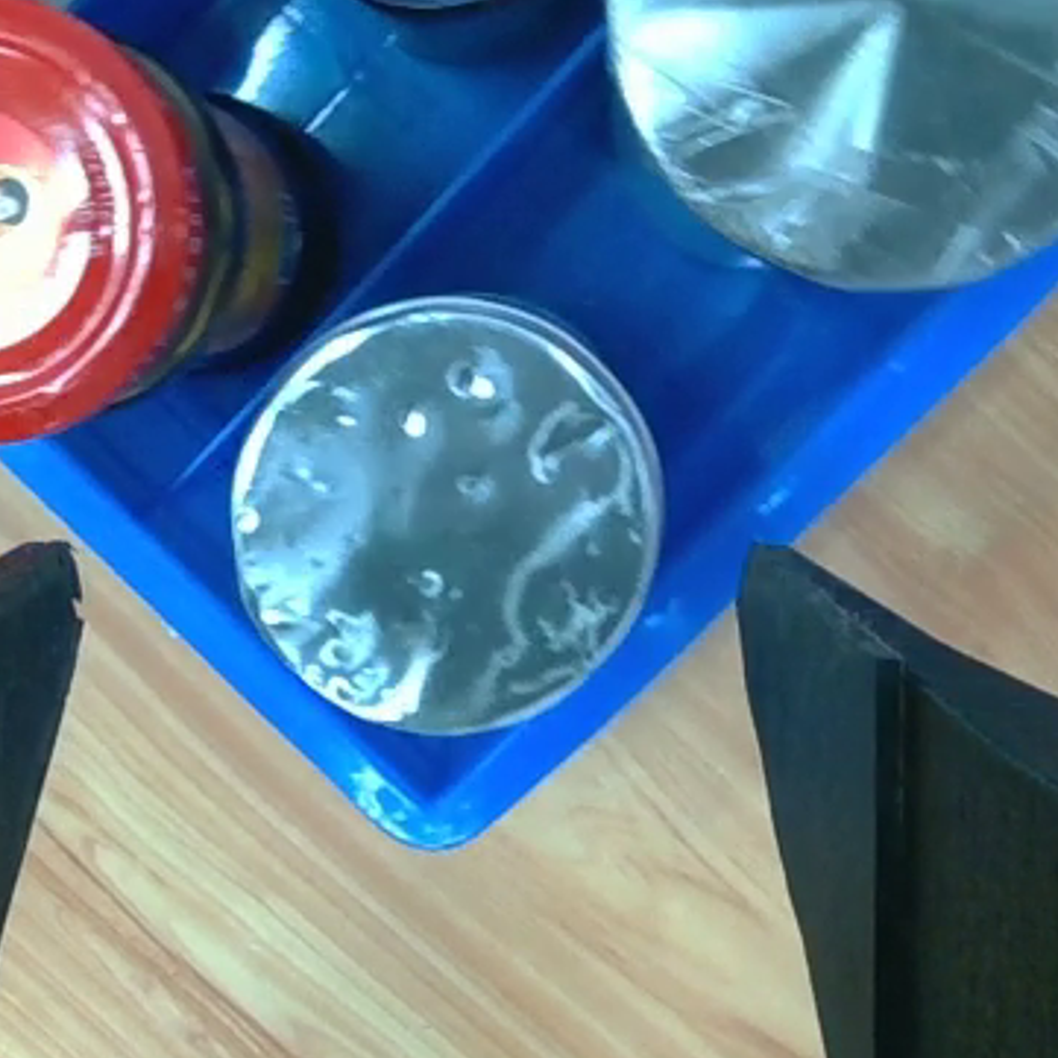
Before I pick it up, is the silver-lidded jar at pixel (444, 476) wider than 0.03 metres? Yep.
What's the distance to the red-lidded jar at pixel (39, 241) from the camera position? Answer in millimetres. 179 millimetres.
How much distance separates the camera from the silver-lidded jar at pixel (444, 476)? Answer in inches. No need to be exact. 6 inches.
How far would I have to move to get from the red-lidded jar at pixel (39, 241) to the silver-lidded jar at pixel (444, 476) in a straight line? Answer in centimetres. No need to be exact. 7 centimetres.
